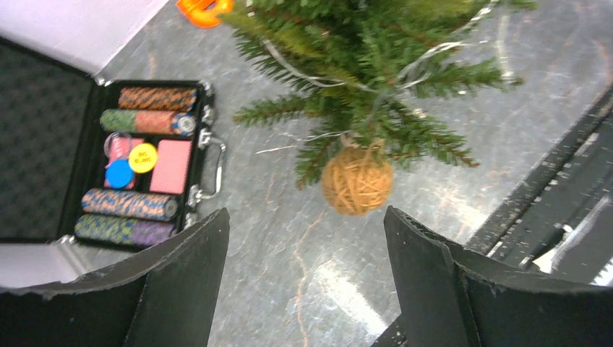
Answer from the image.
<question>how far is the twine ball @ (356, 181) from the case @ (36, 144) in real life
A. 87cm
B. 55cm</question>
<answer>B. 55cm</answer>
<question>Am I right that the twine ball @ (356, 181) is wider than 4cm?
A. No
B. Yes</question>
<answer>B. Yes</answer>
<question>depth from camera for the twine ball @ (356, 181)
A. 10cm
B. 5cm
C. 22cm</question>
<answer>C. 22cm</answer>
